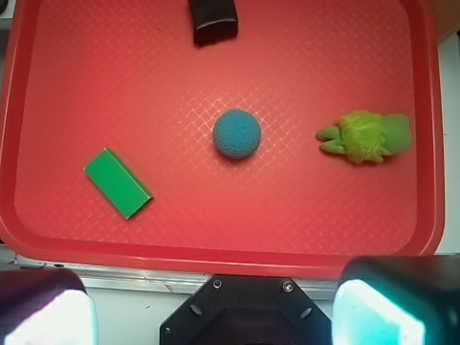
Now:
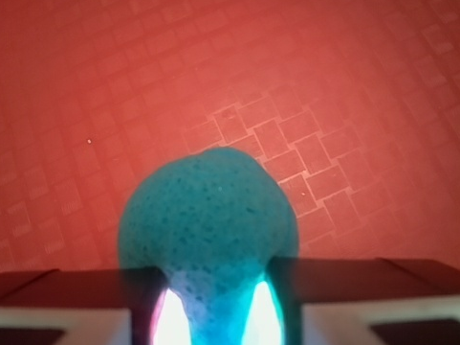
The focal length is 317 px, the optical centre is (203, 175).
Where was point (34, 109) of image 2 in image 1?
[155, 118]
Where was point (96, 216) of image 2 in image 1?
[189, 143]
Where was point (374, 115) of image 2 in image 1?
[257, 90]
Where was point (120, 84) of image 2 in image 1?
[181, 103]
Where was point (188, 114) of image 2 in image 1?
[205, 105]
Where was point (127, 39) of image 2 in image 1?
[177, 87]
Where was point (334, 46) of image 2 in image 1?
[241, 72]
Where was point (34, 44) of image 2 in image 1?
[145, 97]
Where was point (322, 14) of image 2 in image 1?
[235, 63]
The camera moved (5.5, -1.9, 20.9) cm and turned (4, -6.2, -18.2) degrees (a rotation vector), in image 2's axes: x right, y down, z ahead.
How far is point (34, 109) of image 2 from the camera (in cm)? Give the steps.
In image 1: (155, 118)
Lens distortion: small
Corrected for the turn = (155, 118) rotated by (-4, 6.2, 18.2) degrees = (206, 134)
Parallax in x = 206 − 34 = 172 px
Pixels from centre = 206 − 203 = 3 px
Depth = (focal length × move right − pixels from centre × move ahead) / parallax = (317 × 5.5 − 3 × 20.9) / 172 = (1743.5 − 62.7) / 172 = 1680.8 / 172 = 9.8 cm
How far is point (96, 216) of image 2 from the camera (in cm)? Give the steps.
In image 1: (189, 143)
Lens distortion: small
Corrected for the turn = (189, 143) rotated by (-4, 6.2, 18.2) degrees = (230, 167)
Parallax in x = 230 − 96 = 134 px
Pixels from centre = 230 − 203 = 27 px
Depth = (focal length × move right − pixels from centre × move ahead) / parallax = (317 × 5.5 − 27 × 20.9) / 134 = (1743.5 − 564.3) / 134 = 1179.2 / 134 = 8.8 cm
